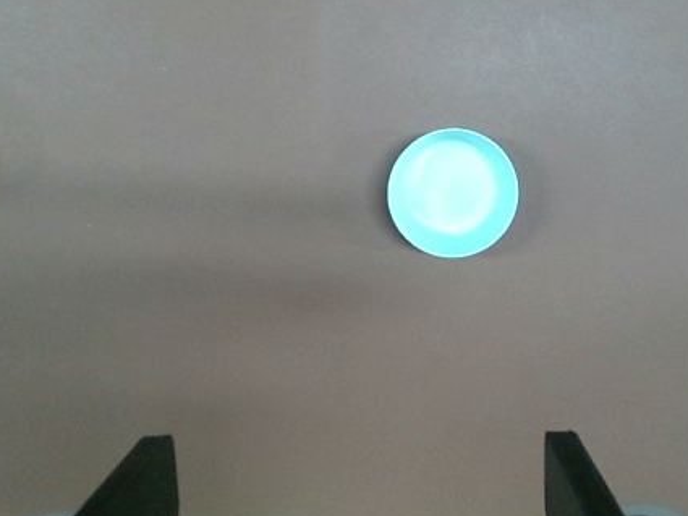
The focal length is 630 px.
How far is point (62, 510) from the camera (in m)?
0.694
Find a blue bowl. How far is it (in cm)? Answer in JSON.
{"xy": [454, 193], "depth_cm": 60.7}
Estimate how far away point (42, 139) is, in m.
0.618
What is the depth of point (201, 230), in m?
0.631
